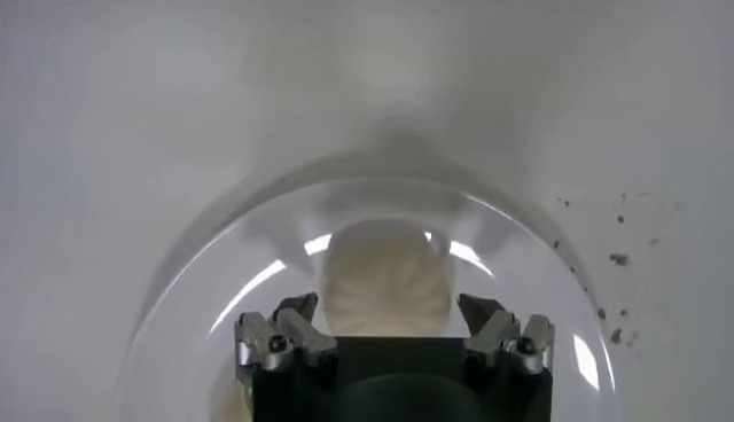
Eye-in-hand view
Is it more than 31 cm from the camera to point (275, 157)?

nope

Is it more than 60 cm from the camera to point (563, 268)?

nope

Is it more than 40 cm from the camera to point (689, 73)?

nope

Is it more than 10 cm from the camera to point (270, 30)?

yep

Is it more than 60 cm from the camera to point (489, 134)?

nope

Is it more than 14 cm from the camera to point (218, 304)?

yep

